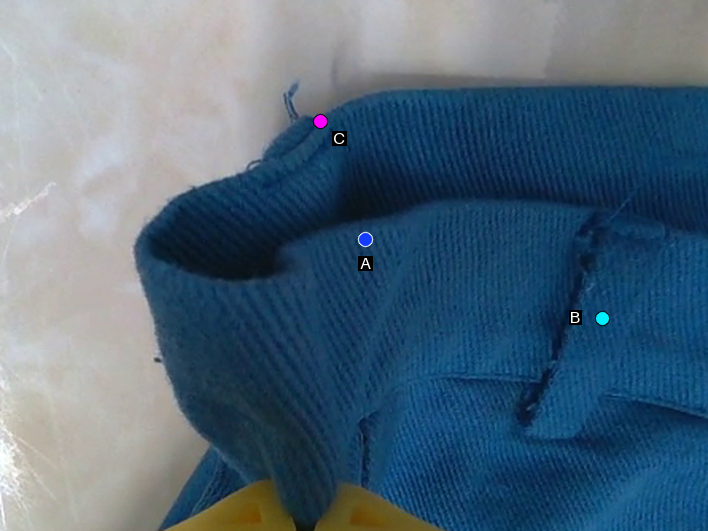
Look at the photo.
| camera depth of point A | 4.0 inches |
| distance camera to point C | 4.2 inches |
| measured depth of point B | 5.2 inches |
